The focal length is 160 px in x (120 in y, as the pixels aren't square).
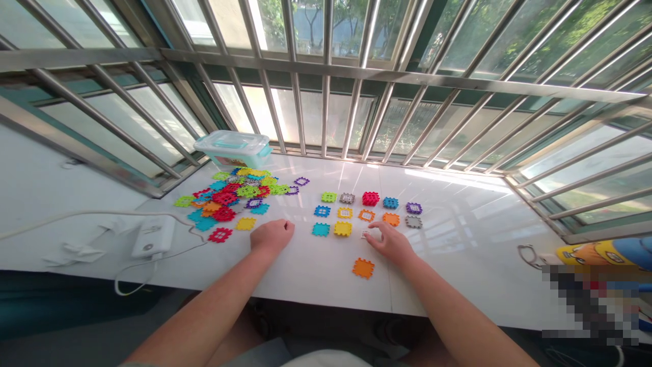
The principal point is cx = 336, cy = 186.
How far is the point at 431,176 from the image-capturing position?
0.801m

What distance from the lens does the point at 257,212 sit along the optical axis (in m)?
0.531

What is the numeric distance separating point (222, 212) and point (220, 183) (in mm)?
173

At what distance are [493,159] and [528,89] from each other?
0.445 metres

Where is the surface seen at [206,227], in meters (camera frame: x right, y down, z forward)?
(-0.400, 0.167, 0.487)

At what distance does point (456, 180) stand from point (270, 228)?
0.920 metres

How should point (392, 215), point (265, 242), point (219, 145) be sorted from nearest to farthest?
point (265, 242), point (392, 215), point (219, 145)

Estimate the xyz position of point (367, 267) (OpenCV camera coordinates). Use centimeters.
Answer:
(8.4, 28.9, 42.6)

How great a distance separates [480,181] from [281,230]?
99.8 centimetres

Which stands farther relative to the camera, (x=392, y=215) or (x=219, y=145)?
(x=219, y=145)

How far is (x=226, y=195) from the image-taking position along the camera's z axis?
1.807 feet

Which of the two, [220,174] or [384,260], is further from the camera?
[220,174]

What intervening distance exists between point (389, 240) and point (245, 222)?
0.438 metres

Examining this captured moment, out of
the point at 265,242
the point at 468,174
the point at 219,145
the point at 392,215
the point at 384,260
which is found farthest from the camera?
the point at 468,174

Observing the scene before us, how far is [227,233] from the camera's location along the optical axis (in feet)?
1.558

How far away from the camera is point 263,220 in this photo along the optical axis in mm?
513

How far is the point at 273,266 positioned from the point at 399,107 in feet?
2.578

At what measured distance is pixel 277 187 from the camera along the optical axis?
60.7 centimetres

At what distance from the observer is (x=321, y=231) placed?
493 mm

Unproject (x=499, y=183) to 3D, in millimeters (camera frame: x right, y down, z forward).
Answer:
(812, -21, 781)

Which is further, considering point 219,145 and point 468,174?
point 468,174

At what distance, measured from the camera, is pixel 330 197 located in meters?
0.588

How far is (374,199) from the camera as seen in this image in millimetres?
558
